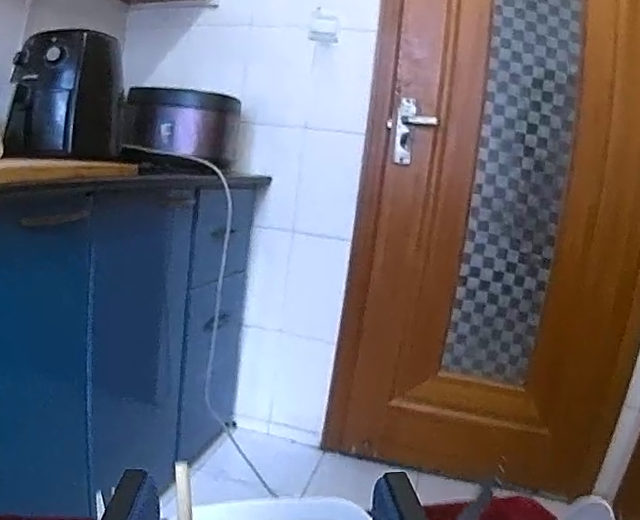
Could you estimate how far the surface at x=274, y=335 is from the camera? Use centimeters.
approx. 164.7 cm
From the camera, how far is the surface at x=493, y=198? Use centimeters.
approx. 144.5 cm
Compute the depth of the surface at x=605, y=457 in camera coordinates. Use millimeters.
approx. 1451 mm
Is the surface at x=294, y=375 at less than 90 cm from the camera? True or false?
false
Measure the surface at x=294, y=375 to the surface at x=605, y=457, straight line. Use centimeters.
approx. 98.7 cm
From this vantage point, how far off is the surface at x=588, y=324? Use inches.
approx. 56.0 in
